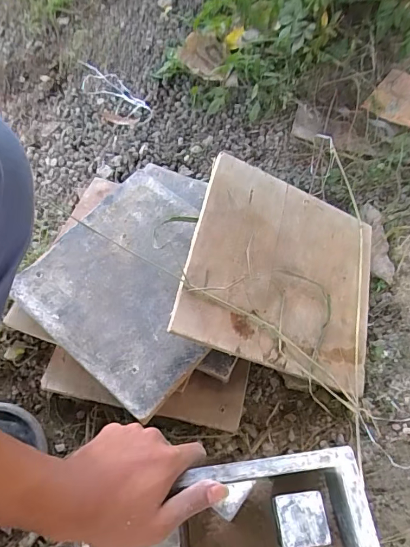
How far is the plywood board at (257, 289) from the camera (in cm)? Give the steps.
Endpoints: (191, 241), (368, 303)
Real size ≈ 23.1 cm
Size in the image = √((368 - 191)² + (303 - 241)²) = 188 px
Focal length ≈ 410 px
Distance from the camera = focal length × real size / size in the image = 410 × 23.1 / 188 = 50.4 cm
